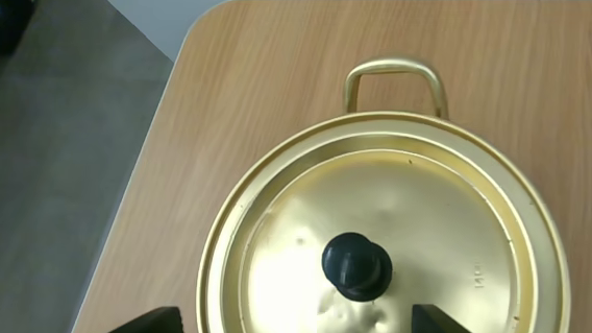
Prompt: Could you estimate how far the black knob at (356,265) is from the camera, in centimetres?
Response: approx. 16.1 cm

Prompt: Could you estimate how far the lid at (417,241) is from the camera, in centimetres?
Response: approx. 18.6 cm

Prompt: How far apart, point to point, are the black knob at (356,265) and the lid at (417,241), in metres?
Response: approx. 0.039 m

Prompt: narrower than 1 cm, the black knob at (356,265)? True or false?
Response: false

